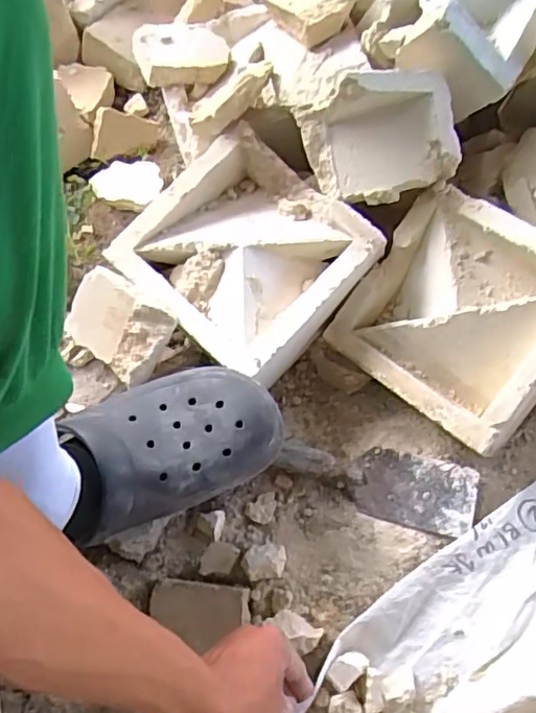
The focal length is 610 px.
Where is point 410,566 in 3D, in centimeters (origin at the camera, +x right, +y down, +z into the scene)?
(13.4, 19.8, 56.9)

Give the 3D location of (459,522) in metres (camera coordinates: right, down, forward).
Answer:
(0.182, 0.158, 0.574)

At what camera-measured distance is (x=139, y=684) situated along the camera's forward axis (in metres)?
0.360

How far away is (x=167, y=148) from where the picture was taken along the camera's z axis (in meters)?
0.785

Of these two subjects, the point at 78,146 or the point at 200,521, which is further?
the point at 78,146

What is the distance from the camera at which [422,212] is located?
0.605 metres

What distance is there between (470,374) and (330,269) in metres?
0.174

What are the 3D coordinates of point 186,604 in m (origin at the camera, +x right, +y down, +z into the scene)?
(-0.074, 0.226, 0.555)

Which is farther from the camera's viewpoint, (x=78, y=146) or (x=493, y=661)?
(x=78, y=146)

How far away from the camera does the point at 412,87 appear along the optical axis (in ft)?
1.885

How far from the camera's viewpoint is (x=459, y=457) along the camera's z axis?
0.605m

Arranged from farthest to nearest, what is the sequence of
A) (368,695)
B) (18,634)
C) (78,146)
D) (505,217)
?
(78,146)
(505,217)
(368,695)
(18,634)

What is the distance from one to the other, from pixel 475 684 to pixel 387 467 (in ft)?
0.669

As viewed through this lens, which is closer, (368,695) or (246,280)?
(368,695)

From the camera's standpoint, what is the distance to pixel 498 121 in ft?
2.280

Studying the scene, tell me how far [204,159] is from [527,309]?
0.346 m

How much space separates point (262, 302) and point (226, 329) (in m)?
0.044

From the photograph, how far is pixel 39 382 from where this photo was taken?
13.63 inches

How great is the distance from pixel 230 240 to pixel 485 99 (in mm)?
287

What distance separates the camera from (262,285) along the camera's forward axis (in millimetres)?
602

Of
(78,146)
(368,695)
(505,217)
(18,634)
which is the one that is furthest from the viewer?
(78,146)

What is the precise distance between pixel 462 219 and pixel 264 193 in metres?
0.213

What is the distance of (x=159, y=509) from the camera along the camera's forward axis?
0.501 m
